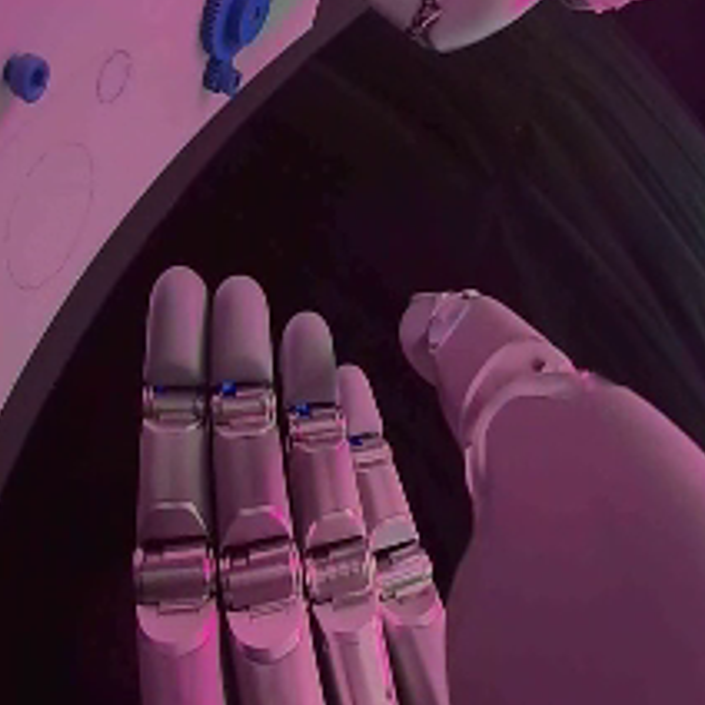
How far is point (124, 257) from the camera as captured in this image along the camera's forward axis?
1.107 feet

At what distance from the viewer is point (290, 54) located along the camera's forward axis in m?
0.456

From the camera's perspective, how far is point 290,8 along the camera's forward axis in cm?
35.5

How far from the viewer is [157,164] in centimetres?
30.3

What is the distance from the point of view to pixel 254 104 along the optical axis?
0.444 meters

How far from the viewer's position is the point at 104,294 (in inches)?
12.75

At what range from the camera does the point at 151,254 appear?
0.372 m
